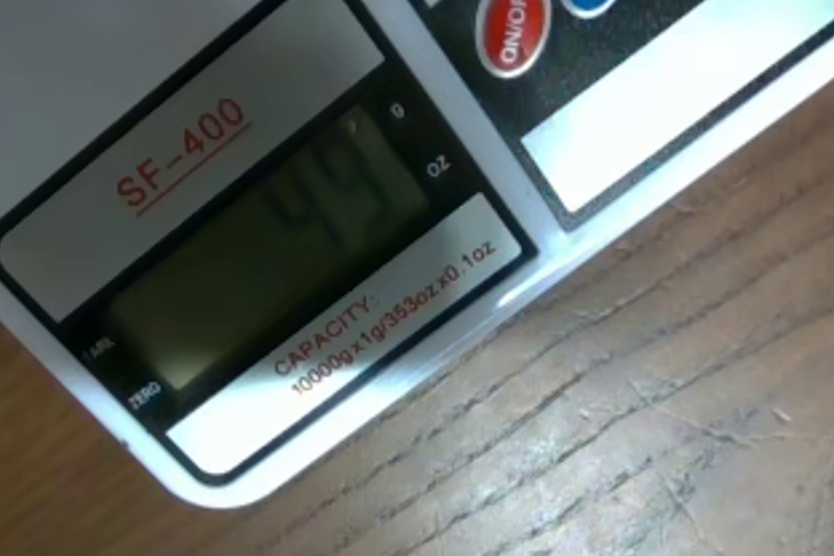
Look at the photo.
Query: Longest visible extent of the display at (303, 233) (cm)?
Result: 5.1 cm.
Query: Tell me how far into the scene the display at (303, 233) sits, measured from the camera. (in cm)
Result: 13.6 cm.
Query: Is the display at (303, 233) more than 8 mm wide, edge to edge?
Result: Yep.
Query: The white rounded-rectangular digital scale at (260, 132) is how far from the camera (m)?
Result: 0.130 m.
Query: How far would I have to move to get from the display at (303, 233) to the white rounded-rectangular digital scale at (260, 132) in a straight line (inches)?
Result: 0.7 in.
